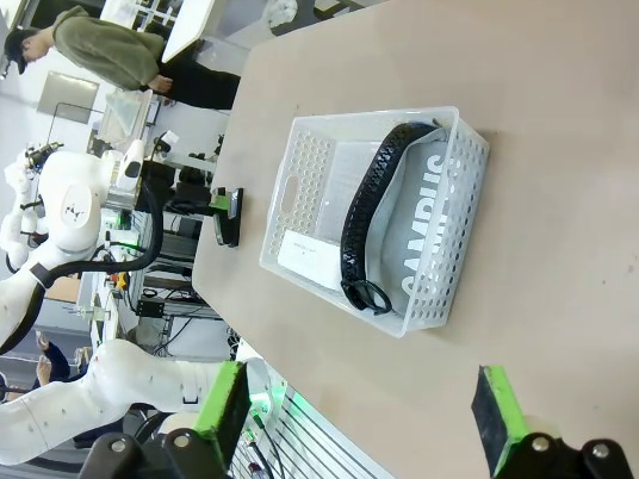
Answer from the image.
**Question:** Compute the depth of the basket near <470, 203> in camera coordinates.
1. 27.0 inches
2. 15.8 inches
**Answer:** 2

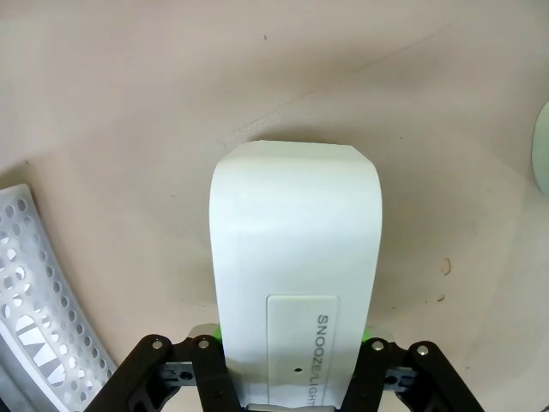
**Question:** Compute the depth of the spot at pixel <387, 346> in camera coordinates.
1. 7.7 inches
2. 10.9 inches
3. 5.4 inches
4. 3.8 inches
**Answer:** 4

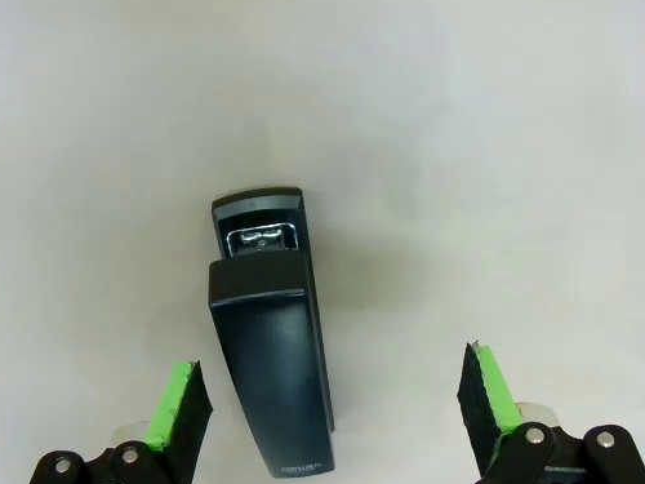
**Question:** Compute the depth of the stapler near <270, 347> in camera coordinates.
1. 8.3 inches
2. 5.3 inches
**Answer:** 2

